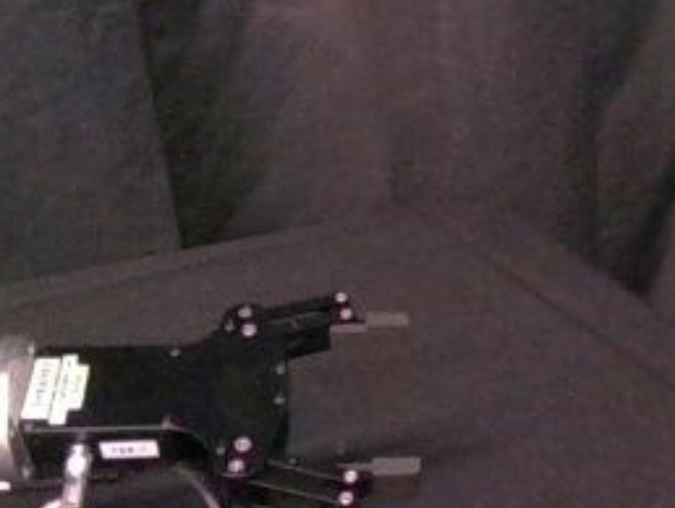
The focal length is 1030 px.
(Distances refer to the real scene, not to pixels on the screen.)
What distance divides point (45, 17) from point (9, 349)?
0.42 meters

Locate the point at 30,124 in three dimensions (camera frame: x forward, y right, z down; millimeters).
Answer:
(803, -216, -91)

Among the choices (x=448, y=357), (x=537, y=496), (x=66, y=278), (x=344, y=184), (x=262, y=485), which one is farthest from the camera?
(x=344, y=184)

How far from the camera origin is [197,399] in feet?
1.36

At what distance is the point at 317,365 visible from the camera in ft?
2.19

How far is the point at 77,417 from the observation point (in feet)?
1.33

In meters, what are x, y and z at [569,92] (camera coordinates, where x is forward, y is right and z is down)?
(0.919, 0.208, -0.145)

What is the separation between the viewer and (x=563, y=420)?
580 mm

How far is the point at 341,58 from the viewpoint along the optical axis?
2.829 feet

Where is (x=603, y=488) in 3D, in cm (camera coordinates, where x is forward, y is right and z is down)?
(51.9, 13.8, 12.2)

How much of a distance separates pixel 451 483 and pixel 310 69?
42.6 centimetres

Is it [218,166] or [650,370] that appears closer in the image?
[650,370]

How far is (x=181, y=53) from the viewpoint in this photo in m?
0.83

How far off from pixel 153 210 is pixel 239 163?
0.263ft

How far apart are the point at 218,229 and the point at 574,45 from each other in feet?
1.13

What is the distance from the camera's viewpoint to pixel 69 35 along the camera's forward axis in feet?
2.60

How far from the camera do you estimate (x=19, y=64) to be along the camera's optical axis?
2.584 feet

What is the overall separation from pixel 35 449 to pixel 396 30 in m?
0.54

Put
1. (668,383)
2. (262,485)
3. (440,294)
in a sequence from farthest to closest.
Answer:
(440,294) → (668,383) → (262,485)

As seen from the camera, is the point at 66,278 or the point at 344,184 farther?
the point at 344,184

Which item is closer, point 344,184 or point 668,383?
point 668,383

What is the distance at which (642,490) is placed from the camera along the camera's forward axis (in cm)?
51.2

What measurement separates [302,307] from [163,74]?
0.42m
